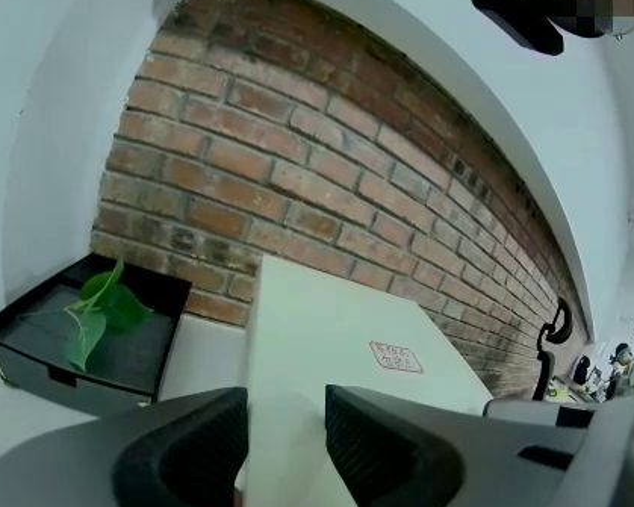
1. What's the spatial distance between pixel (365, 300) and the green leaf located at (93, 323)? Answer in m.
0.282 metres.
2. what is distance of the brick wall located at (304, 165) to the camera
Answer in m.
0.441 metres.
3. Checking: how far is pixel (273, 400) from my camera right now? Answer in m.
0.098 metres.
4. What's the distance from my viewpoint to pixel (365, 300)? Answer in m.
0.208 metres.
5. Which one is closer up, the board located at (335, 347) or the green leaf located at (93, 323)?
The board.
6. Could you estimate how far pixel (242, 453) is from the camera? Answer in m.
0.075 metres.
